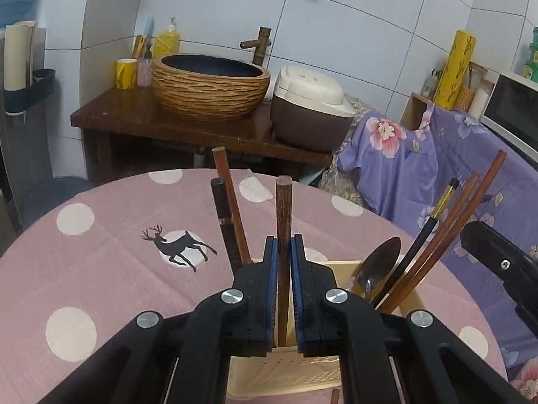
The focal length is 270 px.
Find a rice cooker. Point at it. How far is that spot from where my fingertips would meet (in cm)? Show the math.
Where the fingertips would meet: pixel (283, 244), depth: about 13.1 cm
Rice cooker: pixel (312, 114), depth: about 67.0 cm
Ahead = object depth - fingertip depth = 67.0 - 13.1 = 53.9 cm
Right of the fingertips: about 6.9 cm
Down from the fingertips: about -18.1 cm
Distance = sqrt(ahead^2 + right^2 + down^2) = sqrt(53.9^2 + 6.9^2 + (-18.1)^2) = 57.3 cm
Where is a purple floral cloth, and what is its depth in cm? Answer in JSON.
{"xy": [403, 169], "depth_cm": 77.5}
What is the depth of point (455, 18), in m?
0.987
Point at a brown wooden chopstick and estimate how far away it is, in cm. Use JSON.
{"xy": [403, 288], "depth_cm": 19.3}
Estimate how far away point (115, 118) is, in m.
0.645
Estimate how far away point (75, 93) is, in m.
0.626
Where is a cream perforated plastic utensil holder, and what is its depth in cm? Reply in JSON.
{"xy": [284, 370], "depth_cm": 16.0}
